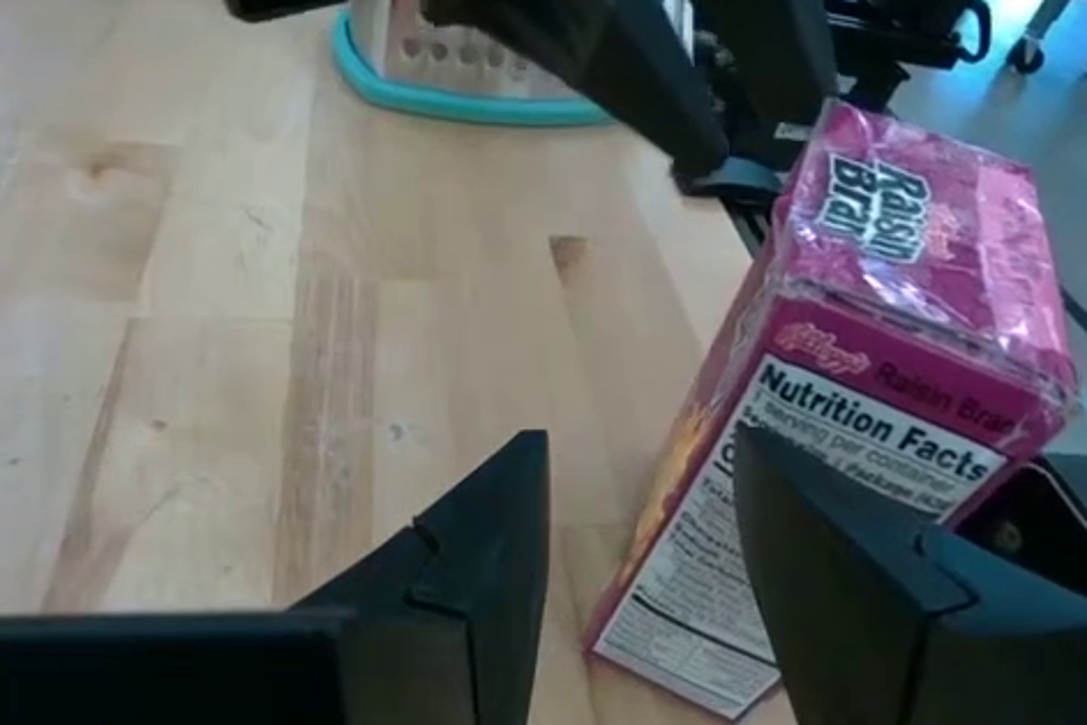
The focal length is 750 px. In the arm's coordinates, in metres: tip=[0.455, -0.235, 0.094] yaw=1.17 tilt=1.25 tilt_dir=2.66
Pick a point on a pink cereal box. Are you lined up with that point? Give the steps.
Pink cereal box: pixel (889, 349)
Going straight down, the gripper lands at: (517, 720)
Error right in the image ≈ 0.027 m
Error up in the image ≈ 0.002 m
Image right, in the arm's axes = (cos(yaw), sin(yaw)) = (cos(1.17), sin(1.17)) = (0.390, 0.921)
Image up, in the arm's axes = (-sin(yaw), cos(yaw)) = (-0.921, 0.390)
Move = error right * image right + error up * image up = 0.027 * (0.390, 0.921) + 0.002 * (-0.921, 0.390) = (0.009, 0.026) m
Goal = tip + move = (0.455, -0.235) + (0.009, 0.026) = (0.464, -0.209) m
Distance to move = sqrt(0.009^2 + 0.026^2) = 0.028 m
Lined up (within 0.02 m)? 0.028 >= 0.02, so no
